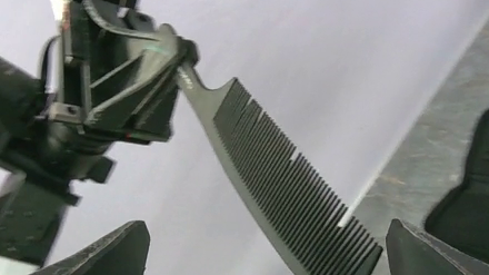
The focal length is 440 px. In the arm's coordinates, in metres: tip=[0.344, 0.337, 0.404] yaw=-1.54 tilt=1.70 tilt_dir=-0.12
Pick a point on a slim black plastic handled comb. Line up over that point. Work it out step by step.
Slim black plastic handled comb: at (293, 206)
Spot straight below the gripper: (296, 245)
Error right in the picture ~ 0.005 m
Error up in the picture ~ 0.013 m
Picture right, in the arm's axes = (cos(yaw), sin(yaw)) = (cos(-1.54), sin(-1.54)) = (0.031, -1.000)
Picture up, in the arm's axes = (-sin(yaw), cos(yaw)) = (1.000, 0.031)
Move = error right * picture right + error up * picture up = 0.005 * (0.031, -1.000) + 0.013 * (1.000, 0.031) = (0.013, -0.005) m
Goal = tip + move = (0.344, 0.337) + (0.013, -0.005) = (0.357, 0.332) m
Distance to move = sqrt(0.013**2 + (-0.005)**2) = 0.014 m
Lined up already (within 0.02 m)? 0.014 < 0.02, so yes
